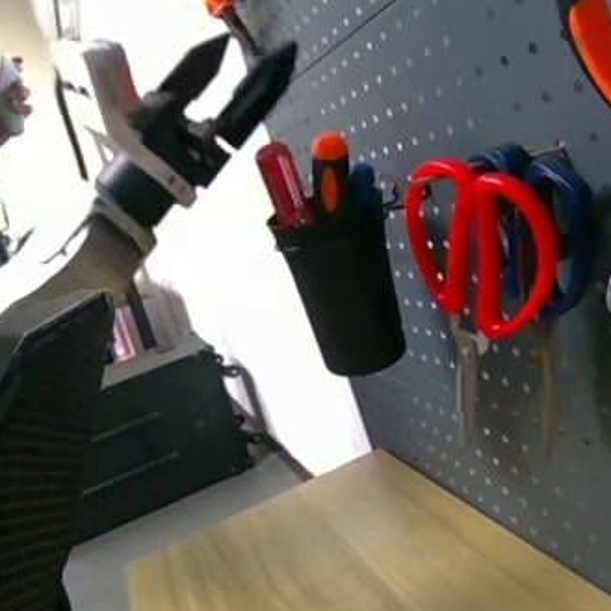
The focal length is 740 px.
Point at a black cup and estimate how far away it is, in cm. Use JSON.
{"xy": [346, 294], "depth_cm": 47.5}
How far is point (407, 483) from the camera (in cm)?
68.9
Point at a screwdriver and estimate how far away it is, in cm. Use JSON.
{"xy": [283, 182], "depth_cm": 45.0}
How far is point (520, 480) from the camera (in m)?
0.508
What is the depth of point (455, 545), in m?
0.558
